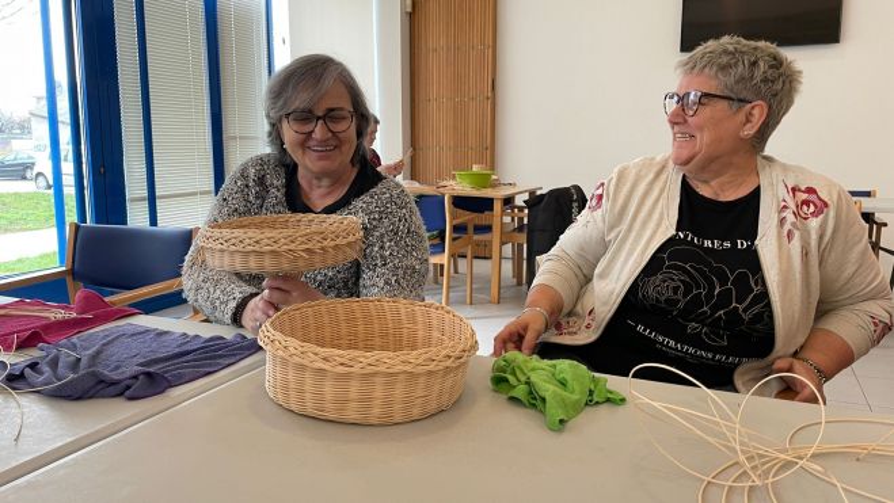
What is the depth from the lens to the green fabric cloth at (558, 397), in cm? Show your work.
Opposite edges: (492, 365), (626, 401)
Physical span across the line of sight ≈ 19.6 cm
Span in pixels = √((626 - 492)² + (401 - 365)²) = 139 px
Focal length ≈ 670 px
Distance from the camera = focal length × physical span / span in pixels = 670 × 19.6 / 139 = 94.5 cm
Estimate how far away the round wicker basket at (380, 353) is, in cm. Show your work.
Opposite edges: (257, 339), (477, 339)
Physical span across the line of sight ≈ 27.5 cm
Span in pixels = 477 - 257 = 220 px
Distance from the camera = focal length × physical span / span in pixels = 670 × 27.5 / 220 = 83.8 cm
